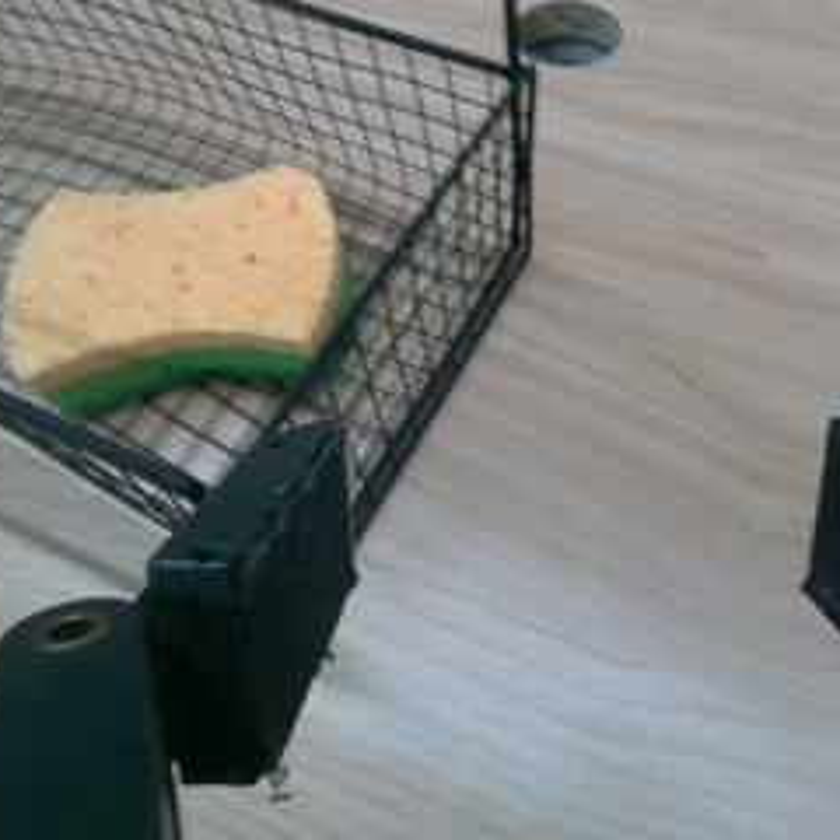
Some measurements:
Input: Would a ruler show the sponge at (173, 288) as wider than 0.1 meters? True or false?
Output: false
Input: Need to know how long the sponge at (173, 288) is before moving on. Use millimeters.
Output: Somewhere around 101 millimeters.
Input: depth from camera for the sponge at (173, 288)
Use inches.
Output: 9.0 inches.
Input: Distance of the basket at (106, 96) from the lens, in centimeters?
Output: It's about 31.7 centimeters away.
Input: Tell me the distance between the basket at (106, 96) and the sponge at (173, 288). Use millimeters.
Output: Straight line: 148 millimeters.
